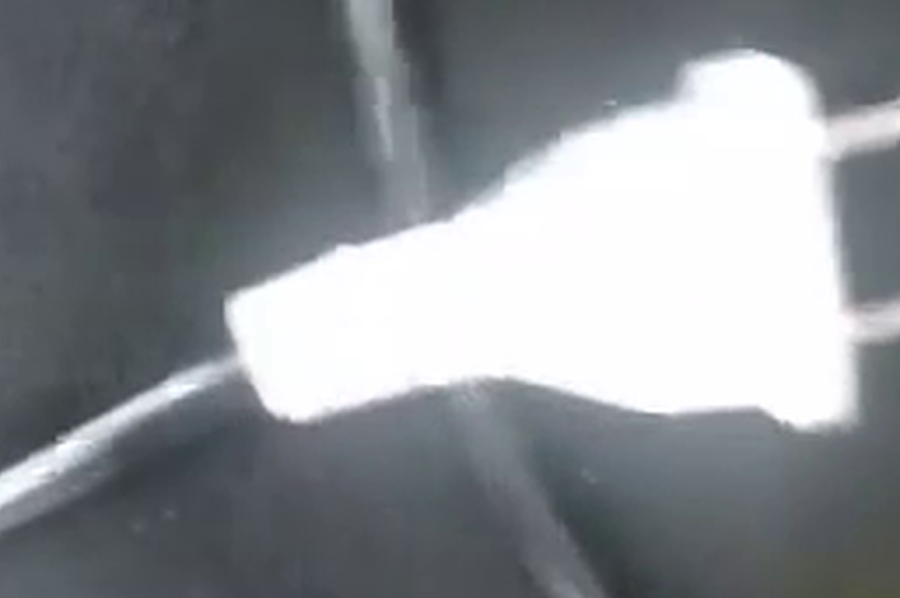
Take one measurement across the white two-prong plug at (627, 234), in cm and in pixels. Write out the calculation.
Physical size ≈ 2.3 cm
Edges: (625, 408), (629, 111)
Apparent size = √((629 - 625)² + (408 - 111)²) = 297 px
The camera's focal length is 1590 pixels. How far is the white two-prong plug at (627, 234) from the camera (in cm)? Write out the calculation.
Depth = focal length · physical size / apparent size = 1590 · 2.3 / 297 = 12.3 cm
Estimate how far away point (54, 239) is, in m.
0.126
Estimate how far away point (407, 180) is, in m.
0.123
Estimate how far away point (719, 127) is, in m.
0.121
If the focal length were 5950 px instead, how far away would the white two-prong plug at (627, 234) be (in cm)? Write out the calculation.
Depth = focal length · physical size / apparent size = 5950 · 2.3 / 297 = 46.1 cm
